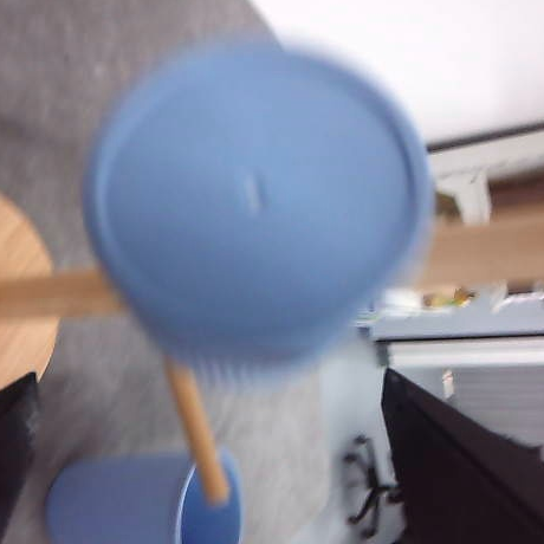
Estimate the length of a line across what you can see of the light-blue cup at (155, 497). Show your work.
Physical size ≈ 12.7 cm
Endpoints: (47, 497), (240, 497)
Apparent size = 240 - 47 = 193 px
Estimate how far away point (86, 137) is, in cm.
43.8
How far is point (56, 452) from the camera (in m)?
0.37
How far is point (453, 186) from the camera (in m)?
1.54
